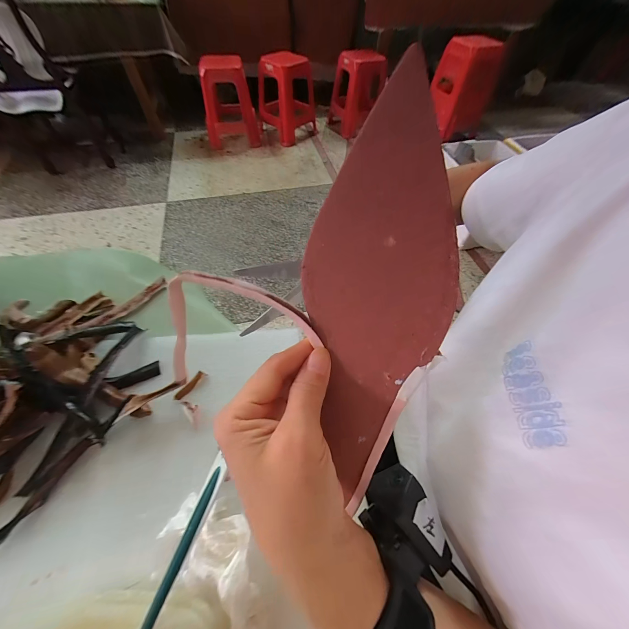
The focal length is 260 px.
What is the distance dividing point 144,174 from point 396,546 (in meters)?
2.259

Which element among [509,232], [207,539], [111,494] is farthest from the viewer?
[509,232]

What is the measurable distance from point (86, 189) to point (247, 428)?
2.129 meters

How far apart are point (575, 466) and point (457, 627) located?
12.7cm

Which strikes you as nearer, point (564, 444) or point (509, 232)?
point (564, 444)

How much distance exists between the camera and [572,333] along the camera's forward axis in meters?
0.148

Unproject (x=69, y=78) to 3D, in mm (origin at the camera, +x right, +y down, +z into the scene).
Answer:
(-1366, -1316, 1475)

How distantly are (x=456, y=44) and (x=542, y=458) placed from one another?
267.0 cm

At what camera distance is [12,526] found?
20.0 cm

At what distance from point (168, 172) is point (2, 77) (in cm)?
83.0

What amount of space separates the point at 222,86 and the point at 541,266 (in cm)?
224.5

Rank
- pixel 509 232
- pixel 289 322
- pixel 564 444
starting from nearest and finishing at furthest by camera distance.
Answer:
pixel 564 444
pixel 509 232
pixel 289 322

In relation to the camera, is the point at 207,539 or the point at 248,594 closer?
the point at 248,594

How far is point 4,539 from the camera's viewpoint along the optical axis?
19.6 centimetres

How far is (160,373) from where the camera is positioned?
10.87 inches

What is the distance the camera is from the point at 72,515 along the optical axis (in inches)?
8.33

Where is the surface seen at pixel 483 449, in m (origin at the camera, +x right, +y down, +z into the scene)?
(0.107, 0.086, 0.167)

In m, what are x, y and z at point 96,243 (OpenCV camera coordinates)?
(-1.156, -0.379, 1.400)

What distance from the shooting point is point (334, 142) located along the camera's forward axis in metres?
2.025

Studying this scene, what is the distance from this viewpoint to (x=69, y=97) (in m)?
1.595

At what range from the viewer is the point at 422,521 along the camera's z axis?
17.1cm

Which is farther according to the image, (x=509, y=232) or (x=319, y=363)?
(x=509, y=232)

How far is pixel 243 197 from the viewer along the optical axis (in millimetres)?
1649
